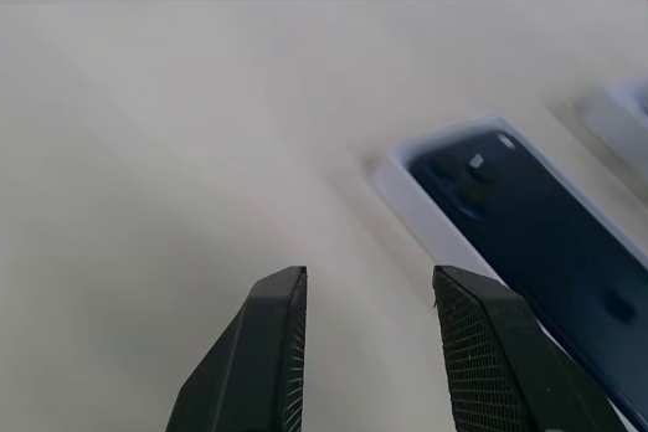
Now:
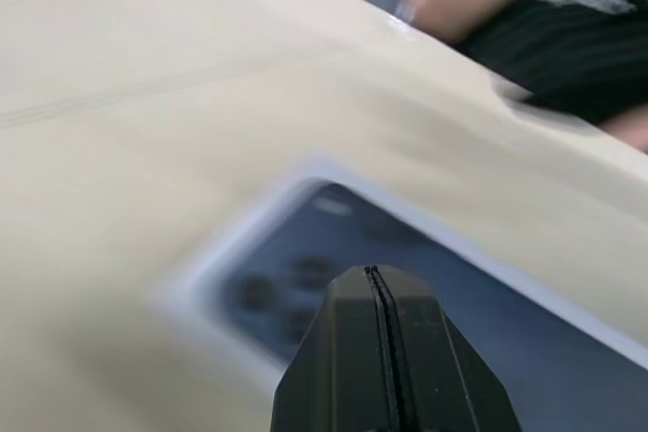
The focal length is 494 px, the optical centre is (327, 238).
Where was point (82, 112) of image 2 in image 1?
[383, 7]
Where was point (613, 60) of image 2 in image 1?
out of view
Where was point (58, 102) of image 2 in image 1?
out of view
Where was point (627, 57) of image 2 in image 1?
out of view
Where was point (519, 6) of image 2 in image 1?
out of view
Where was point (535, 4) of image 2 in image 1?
out of view
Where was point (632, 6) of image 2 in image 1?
out of view
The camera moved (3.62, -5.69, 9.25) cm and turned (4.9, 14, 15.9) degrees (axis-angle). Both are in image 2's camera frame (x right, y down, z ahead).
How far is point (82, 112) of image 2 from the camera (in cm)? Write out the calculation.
In image 1: (383, 7)
Lens distortion: small
Without the rotation = (383, 7) rotated by (-4.9, -14, -15.9) degrees = (205, 63)
Disparity in x = 205 - 82 = 123 px
Pixels from centre = 205 - 327 = -122 px
Depth = (focal length × move right - pixels from centre × move ahead) / disparity = (494 × 3.62 - (-122) × 9.25) / 123 = (1788.28 - (-1128.5)) / 123 = 2916.78 / 123 = 23.7 cm
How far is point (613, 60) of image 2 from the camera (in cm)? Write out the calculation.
In image 1: out of view, so can't triangulate
Depth ≈ 80.5 cm
